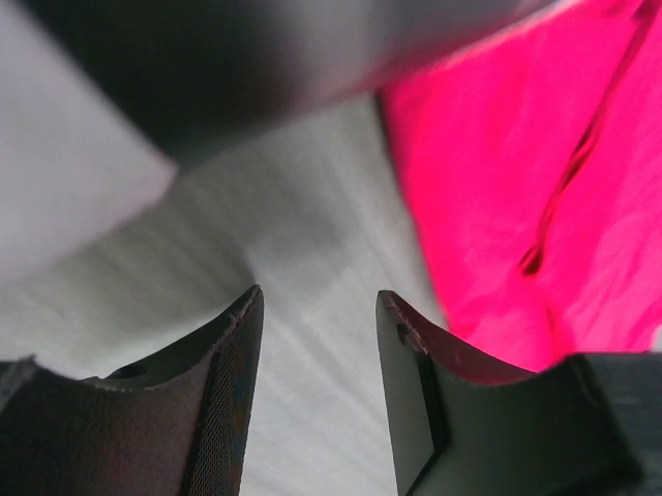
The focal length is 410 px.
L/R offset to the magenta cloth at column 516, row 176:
Right by 9.0 cm.
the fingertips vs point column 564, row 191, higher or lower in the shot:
Lower.
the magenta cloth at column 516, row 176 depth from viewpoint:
18.9 cm.
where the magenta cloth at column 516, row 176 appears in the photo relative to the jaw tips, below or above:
Above.
